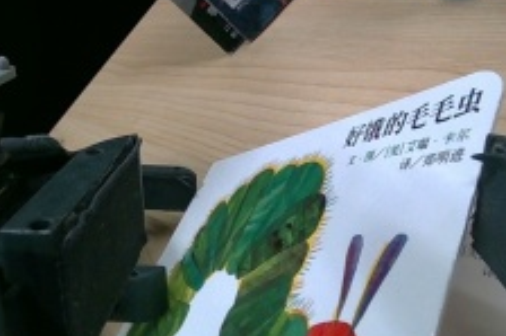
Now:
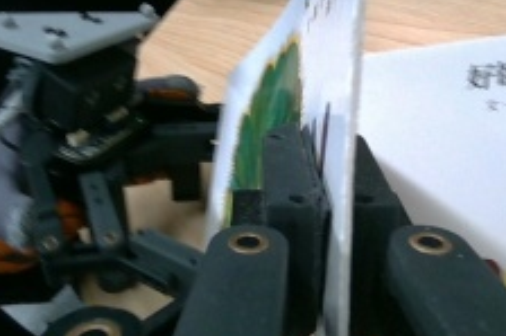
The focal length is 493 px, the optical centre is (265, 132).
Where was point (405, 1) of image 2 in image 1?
[322, 48]
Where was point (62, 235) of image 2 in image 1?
out of view
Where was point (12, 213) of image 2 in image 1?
out of view
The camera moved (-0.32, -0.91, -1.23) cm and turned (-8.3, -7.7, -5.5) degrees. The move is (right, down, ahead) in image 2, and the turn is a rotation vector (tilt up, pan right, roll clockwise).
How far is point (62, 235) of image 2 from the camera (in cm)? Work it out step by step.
In image 1: out of view, so can't triangulate
Estimated depth ≈ 18.8 cm
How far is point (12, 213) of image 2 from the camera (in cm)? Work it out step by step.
In image 1: out of view, so can't triangulate
Estimated depth ≈ 21.2 cm
